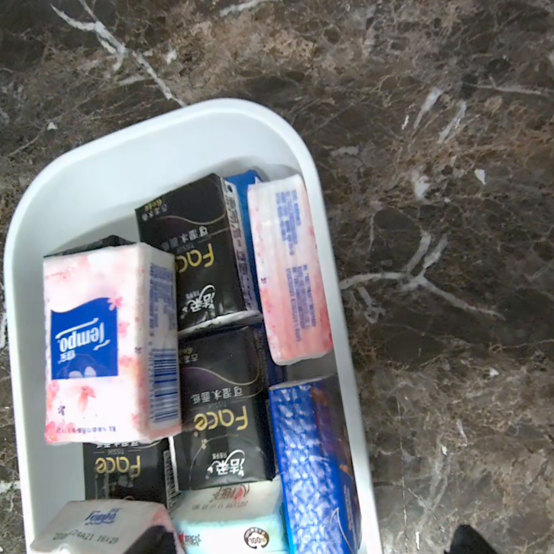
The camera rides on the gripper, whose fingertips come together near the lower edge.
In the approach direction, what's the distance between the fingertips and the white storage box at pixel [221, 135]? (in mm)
134 mm
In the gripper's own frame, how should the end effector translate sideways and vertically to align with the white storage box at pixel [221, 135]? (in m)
left 0.041 m, up 0.081 m
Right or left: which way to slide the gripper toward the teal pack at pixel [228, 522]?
left
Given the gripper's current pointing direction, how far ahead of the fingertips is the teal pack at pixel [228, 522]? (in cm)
4.9 cm
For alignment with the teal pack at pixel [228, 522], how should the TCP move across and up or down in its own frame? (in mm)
left 34 mm, down 57 mm
